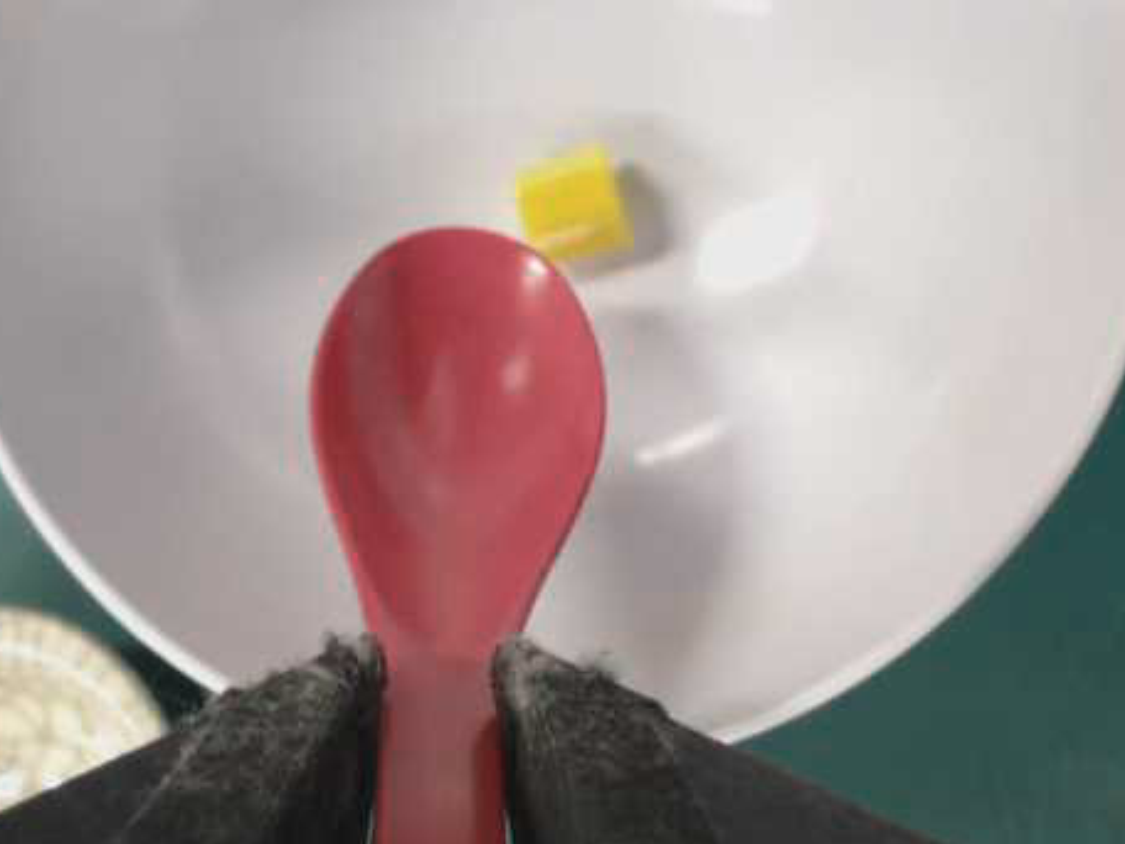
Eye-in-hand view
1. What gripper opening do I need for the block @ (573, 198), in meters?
0.015m
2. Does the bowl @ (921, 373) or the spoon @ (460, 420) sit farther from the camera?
the bowl
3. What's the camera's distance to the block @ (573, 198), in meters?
0.233m
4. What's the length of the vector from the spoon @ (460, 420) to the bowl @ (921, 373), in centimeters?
7.0cm
